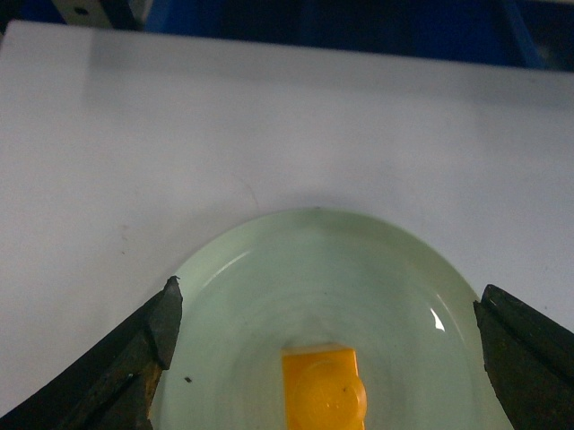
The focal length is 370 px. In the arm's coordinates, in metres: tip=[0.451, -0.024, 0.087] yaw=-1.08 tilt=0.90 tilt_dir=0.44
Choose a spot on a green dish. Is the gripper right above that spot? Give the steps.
Green dish: at (308, 277)
Where the gripper would land: (303, 330)
Error right in the image ≈ 0.003 m
Error up in the image ≈ 0.027 m
Image right, in the arm's axes = (cos(yaw), sin(yaw)) = (cos(-1.08), sin(-1.08)) = (0.471, -0.882)
Image up, in the arm's axes = (-sin(yaw), cos(yaw)) = (0.882, 0.471)
Move = error right × image right + error up × image up = 0.003 × (0.471, -0.882) + 0.027 × (0.882, 0.471) = (0.025, 0.010) m
Goal = tip + move = (0.451, -0.024) + (0.025, 0.010) = (0.476, -0.014) m
Length of the move = √(0.025² + 0.010²) = 0.027 m
Lined up (within 0.02 m)? 0.027 ≥ 0.02, so no
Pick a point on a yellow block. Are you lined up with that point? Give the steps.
Yellow block: at (326, 396)
Where the gripper would land: (303, 330)
Error right in the image ≈ 0.003 m
Error up in the image ≈ -0.026 m
Image right, in the arm's axes = (cos(yaw), sin(yaw)) = (cos(-1.08), sin(-1.08)) = (0.471, -0.882)
Image up, in the arm's axes = (-sin(yaw), cos(yaw)) = (0.882, 0.471)
Move = error right × image right + error up × image up = 0.003 × (0.471, -0.882) + (-0.026) × (0.882, 0.471) = (-0.022, -0.015) m
Goal = tip + move = (0.451, -0.024) + (-0.022, -0.015) = (0.429, -0.039) m
Length of the move = √((-0.022)² + (-0.015)²) = 0.027 m
Lined up (within 0.02 m)? 0.027 ≥ 0.02, so no
